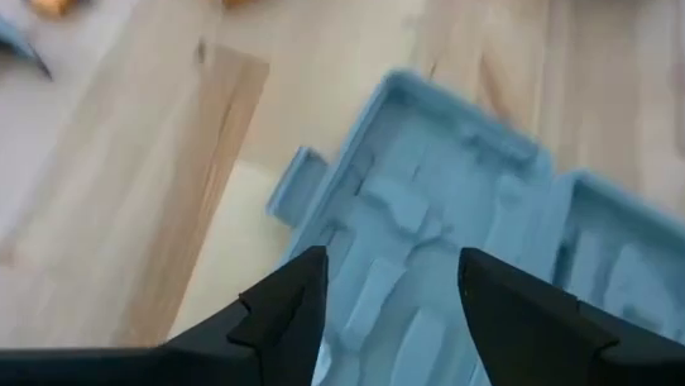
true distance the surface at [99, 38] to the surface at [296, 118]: 127 mm.
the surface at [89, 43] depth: 252 mm.
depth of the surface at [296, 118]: 258 mm.
